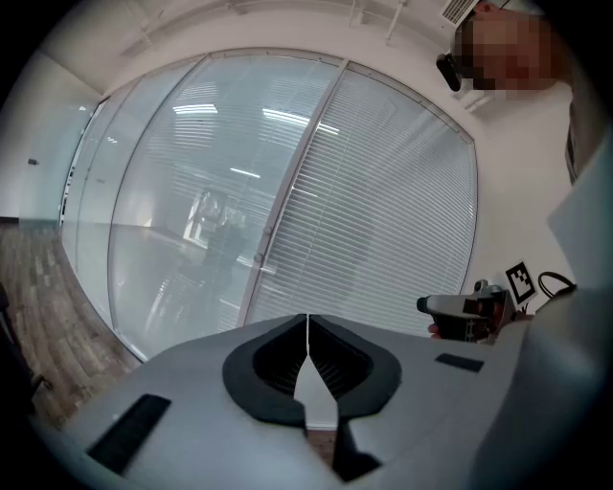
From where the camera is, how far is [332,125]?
55.3cm

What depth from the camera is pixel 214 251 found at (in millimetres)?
529

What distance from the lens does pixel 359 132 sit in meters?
0.560

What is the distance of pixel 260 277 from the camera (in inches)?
21.42

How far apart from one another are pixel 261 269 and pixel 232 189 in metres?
0.342

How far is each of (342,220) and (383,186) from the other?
25.5cm

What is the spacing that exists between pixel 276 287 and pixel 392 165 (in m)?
0.760

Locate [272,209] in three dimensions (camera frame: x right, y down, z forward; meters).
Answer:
(-0.129, -0.134, 0.523)

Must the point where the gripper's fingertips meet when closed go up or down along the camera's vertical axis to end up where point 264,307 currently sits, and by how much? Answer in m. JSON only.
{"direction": "down", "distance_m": 0.209}

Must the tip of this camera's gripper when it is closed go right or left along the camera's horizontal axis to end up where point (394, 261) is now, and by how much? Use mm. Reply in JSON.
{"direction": "right", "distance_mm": 379}

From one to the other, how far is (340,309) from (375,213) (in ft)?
1.435

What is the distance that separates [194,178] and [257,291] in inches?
22.43

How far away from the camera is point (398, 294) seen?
590 mm

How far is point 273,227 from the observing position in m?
0.530

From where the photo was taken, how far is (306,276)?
0.573 metres

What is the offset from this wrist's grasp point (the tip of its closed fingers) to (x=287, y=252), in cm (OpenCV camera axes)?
(-8.4, -2.5, 46.0)

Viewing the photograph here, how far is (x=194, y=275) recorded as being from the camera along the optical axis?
1.730 feet

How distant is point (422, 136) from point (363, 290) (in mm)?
908

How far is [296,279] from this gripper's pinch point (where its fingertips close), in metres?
0.472

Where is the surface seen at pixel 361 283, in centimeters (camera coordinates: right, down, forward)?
(23.2, 16.5, 58.2)

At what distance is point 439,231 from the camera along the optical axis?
1.930ft

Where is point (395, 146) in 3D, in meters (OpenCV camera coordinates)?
(0.434, -0.485, 0.568)
